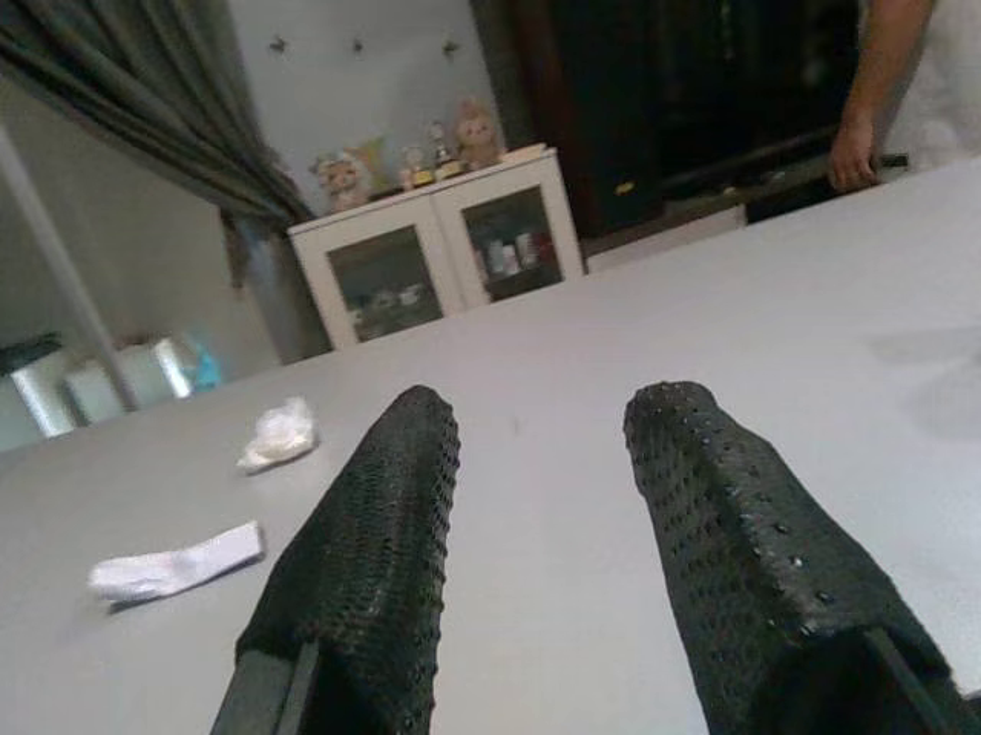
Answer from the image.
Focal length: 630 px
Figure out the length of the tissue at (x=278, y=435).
Best guess, 6.5cm.
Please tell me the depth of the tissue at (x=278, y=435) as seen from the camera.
49.6cm.
